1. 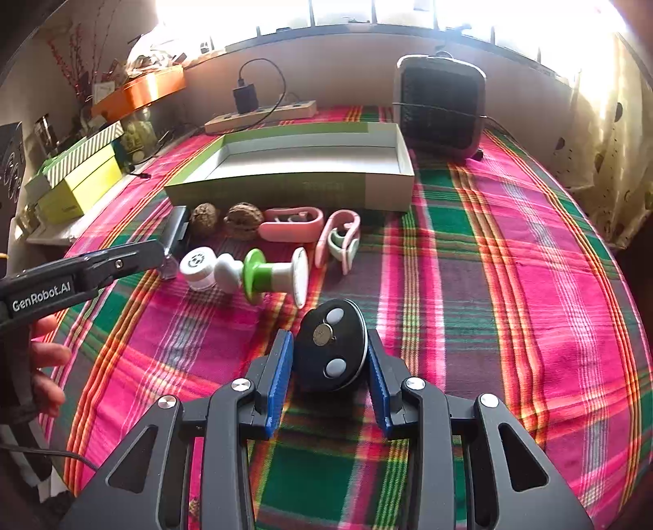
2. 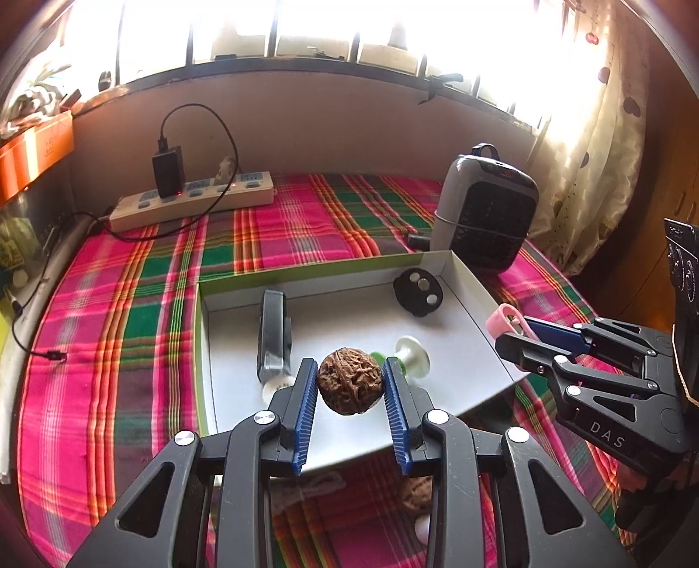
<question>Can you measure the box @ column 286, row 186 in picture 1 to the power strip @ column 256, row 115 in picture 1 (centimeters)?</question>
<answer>About 37.0 centimeters.</answer>
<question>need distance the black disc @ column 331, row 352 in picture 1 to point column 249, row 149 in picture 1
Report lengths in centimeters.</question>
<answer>About 31.7 centimeters.</answer>
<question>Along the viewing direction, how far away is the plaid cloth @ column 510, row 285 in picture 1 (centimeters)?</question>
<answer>About 14.0 centimeters.</answer>
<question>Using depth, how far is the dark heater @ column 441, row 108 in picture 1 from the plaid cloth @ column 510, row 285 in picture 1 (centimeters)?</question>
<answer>About 21.7 centimeters.</answer>
